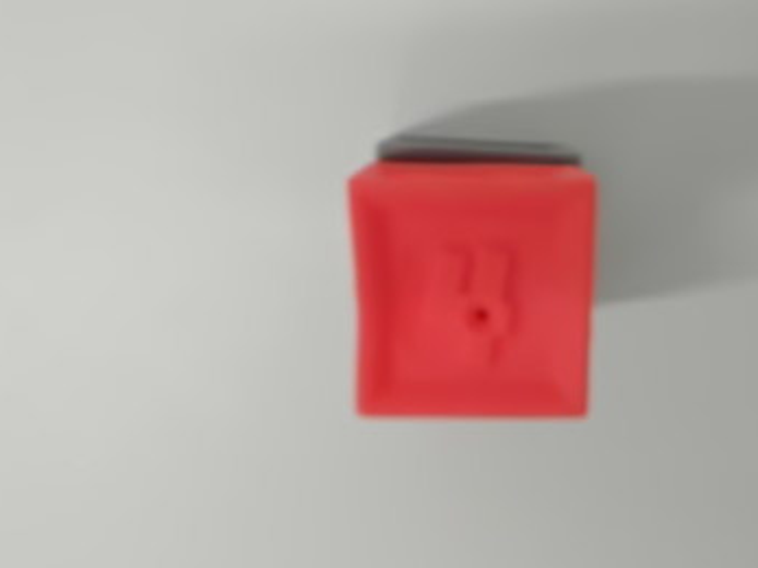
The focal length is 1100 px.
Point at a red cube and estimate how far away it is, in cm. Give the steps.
Location: (472, 293)
Edge pixels: (355, 278), (593, 282)
Span in the image = √((593 - 355)² + (282 - 278)²) = 238 px
Actual span ≈ 5.3 cm
Distance = focal length × actual span / span in the image = 1100 × 5.3 / 238 = 24.5 cm
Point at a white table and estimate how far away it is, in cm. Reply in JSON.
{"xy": [77, 459], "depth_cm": 36.9}
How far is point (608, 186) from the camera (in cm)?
34.3
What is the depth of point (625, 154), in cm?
34.1
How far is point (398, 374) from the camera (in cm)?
25.1
